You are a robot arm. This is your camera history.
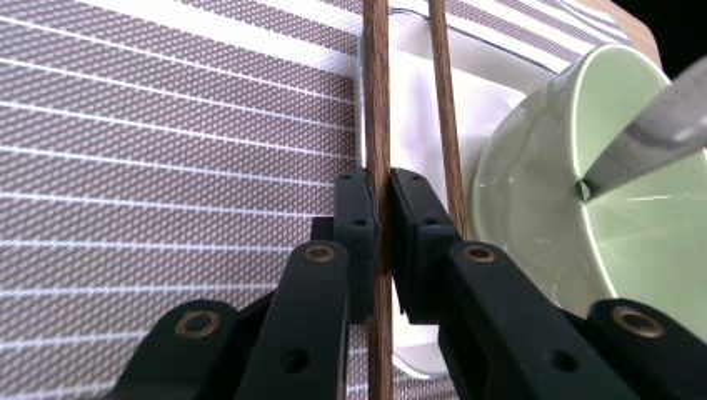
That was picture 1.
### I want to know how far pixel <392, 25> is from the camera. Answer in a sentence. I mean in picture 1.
I'd say 15.8 cm.

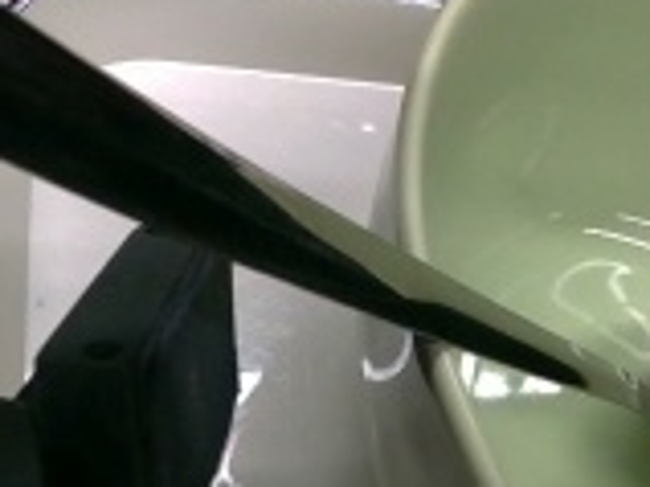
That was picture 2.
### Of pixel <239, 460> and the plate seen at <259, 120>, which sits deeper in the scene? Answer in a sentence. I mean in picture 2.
The plate seen at <259, 120> is more distant.

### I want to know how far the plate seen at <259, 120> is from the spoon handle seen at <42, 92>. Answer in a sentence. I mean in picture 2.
It's about 12.4 cm.

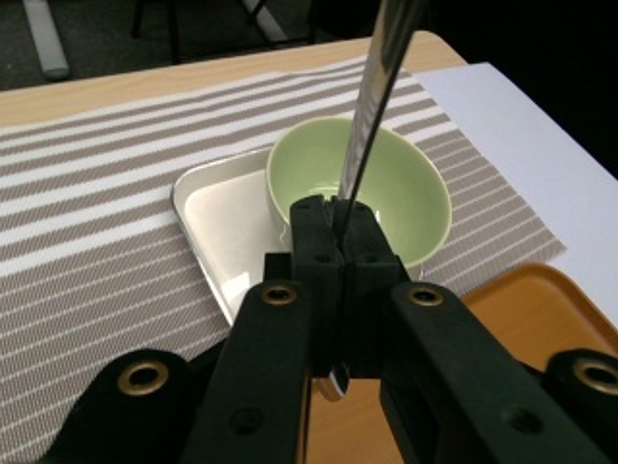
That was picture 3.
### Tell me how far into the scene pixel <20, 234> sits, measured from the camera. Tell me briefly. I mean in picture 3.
Estimated at 26.3 cm.

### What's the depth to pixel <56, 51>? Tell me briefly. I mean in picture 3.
Roughly 119.3 cm.

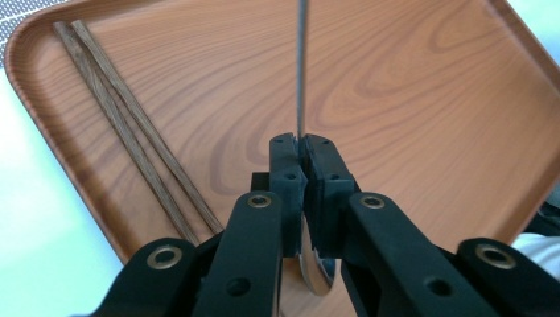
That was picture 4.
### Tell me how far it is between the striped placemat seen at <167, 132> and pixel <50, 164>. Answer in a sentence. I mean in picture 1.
It comes to 3.2 cm.

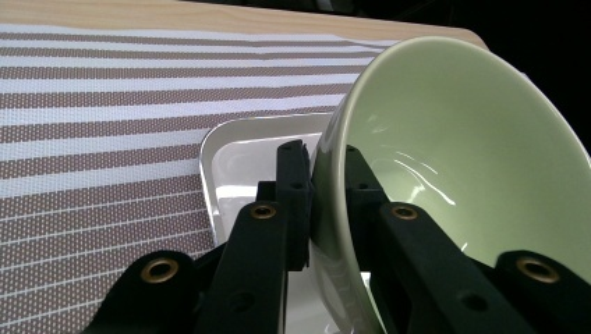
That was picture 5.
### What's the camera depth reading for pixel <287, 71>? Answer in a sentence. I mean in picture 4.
The depth is 18.7 cm.

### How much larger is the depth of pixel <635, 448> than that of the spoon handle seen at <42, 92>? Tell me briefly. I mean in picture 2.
Approximately 10.4 cm.

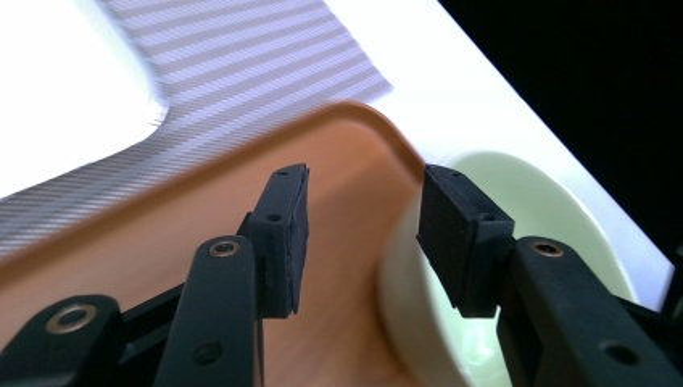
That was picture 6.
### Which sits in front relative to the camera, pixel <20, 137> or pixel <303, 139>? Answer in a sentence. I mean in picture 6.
It's pixel <20, 137>.

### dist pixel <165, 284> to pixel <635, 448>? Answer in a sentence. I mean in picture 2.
That's roughly 9.6 cm.

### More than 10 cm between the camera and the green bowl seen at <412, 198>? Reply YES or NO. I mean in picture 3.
YES

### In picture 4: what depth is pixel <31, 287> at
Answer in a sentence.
I'd estimate 12.3 cm.

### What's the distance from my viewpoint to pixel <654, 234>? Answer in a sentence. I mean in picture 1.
Its depth is about 17.8 cm.

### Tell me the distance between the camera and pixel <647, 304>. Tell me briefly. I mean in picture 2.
Looks like 15.3 cm.

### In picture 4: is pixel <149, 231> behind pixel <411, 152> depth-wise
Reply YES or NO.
NO

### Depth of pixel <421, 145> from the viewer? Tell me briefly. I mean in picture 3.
Approximately 39.7 cm.

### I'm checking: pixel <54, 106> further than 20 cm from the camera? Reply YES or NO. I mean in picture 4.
NO

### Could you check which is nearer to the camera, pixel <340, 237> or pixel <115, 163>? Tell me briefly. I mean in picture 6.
Should be pixel <115, 163>.

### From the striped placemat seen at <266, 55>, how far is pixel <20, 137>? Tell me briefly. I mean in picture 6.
Around 12.6 cm.

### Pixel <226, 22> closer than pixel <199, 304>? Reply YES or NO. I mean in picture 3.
NO

